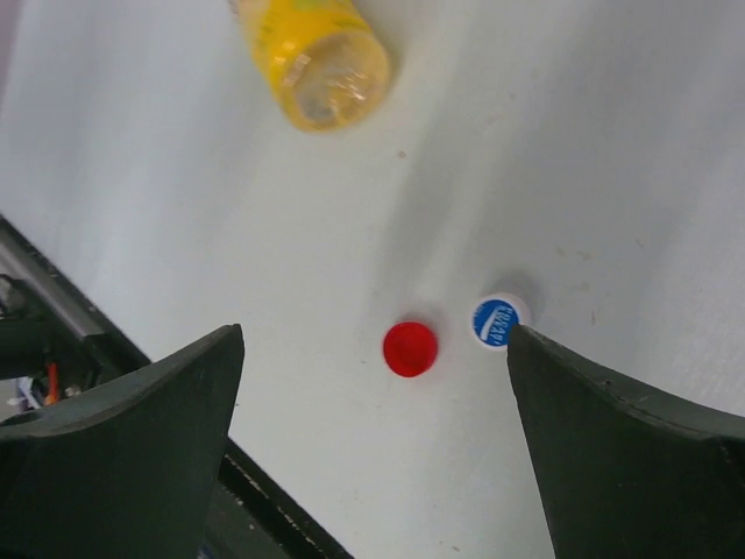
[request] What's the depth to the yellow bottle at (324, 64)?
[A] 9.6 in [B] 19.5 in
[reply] A
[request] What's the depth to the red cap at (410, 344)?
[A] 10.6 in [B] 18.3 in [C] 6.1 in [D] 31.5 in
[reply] A
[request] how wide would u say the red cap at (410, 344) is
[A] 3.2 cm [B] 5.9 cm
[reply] A
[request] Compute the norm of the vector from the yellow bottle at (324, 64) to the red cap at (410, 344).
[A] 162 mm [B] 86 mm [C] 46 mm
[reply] A
